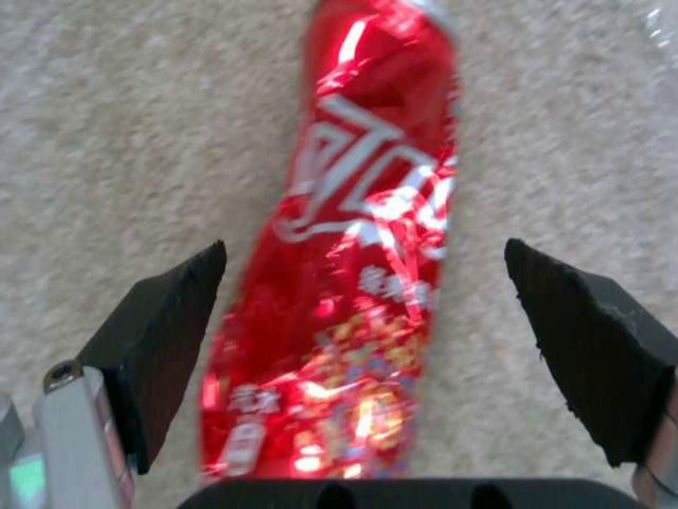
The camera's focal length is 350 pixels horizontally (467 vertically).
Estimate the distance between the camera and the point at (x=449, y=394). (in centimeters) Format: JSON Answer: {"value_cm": 15.4}
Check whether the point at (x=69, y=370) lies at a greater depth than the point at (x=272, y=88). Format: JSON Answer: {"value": false}
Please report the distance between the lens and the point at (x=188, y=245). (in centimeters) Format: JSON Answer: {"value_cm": 14.4}
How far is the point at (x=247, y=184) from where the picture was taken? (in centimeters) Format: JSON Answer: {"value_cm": 14.7}
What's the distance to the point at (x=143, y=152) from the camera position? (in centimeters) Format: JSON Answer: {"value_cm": 14.3}
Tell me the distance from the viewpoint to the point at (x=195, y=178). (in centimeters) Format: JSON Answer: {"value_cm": 14.5}
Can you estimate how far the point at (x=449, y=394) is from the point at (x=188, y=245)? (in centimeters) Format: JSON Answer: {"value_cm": 12.3}
